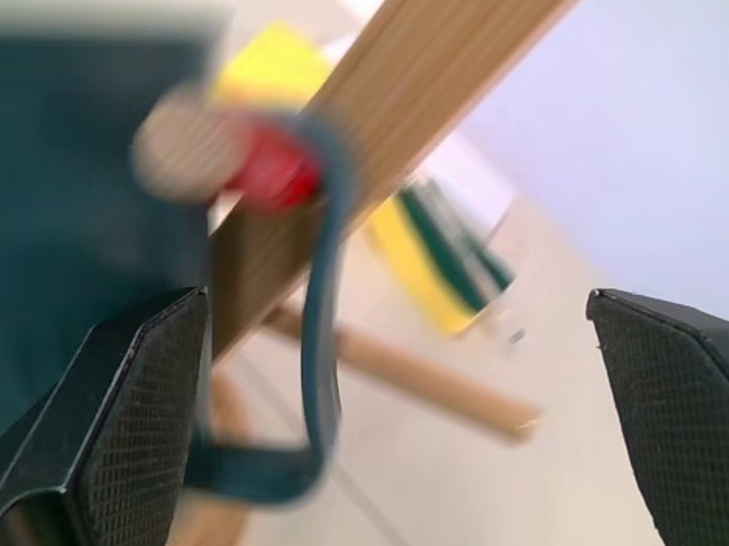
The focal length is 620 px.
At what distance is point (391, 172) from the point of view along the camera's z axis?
111mm

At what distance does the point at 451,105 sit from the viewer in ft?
0.34

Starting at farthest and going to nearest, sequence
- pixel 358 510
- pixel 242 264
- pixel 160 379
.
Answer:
pixel 358 510, pixel 242 264, pixel 160 379

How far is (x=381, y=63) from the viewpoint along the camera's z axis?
0.10 m

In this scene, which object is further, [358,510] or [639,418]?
[358,510]

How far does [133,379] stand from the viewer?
68 millimetres

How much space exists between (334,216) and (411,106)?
0.02 meters

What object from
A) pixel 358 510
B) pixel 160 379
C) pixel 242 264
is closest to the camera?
pixel 160 379

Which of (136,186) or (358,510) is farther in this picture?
(358,510)

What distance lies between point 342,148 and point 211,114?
0.03 m

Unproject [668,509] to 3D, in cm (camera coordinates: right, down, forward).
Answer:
(3.9, 3.0, 8.1)

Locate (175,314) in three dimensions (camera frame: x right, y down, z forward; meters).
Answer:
(-0.026, 0.006, 0.084)

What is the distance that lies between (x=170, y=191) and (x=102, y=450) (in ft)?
0.13

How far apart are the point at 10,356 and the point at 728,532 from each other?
9.2 centimetres

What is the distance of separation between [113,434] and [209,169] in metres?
0.04

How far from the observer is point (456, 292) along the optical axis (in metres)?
0.40

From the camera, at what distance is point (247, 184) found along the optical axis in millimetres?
91

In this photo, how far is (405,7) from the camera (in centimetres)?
9.8

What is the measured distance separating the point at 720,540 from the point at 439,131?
7.1cm

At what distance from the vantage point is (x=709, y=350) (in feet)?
0.25

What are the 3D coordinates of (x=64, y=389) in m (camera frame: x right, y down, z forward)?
(-0.033, 0.013, 0.065)

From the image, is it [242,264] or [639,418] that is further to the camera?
[242,264]

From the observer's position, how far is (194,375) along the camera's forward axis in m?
0.10
